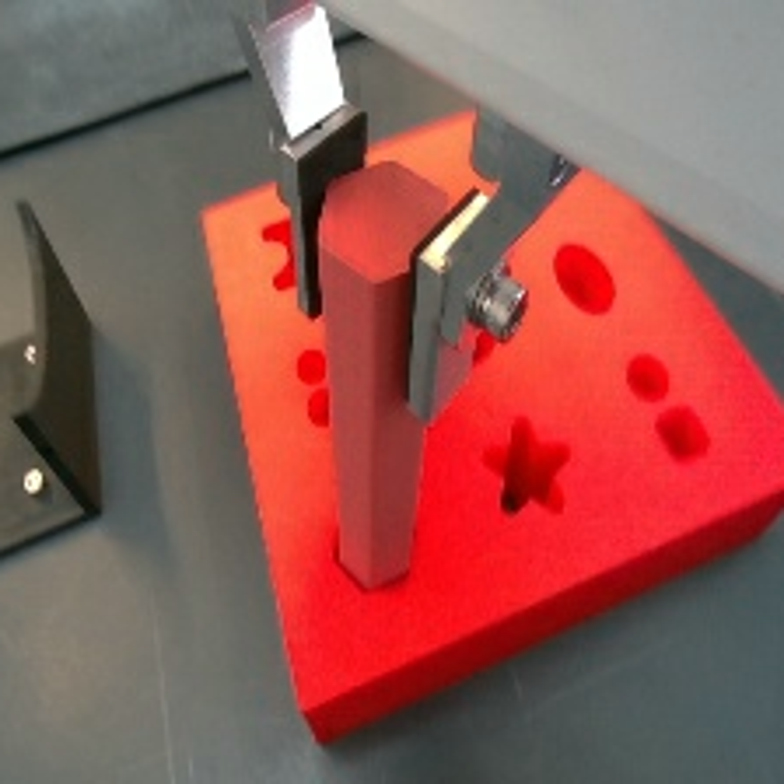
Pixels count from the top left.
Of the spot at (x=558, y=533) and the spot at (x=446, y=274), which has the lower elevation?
the spot at (x=558, y=533)
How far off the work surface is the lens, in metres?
0.254 m
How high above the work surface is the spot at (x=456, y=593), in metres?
0.049 m
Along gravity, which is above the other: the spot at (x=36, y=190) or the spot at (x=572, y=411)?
the spot at (x=572, y=411)
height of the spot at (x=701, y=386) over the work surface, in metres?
0.049 m
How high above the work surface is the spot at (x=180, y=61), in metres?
0.016 m
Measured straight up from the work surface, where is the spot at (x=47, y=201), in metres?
0.000 m
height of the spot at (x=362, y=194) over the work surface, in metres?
0.166 m
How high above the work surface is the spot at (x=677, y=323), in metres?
0.049 m
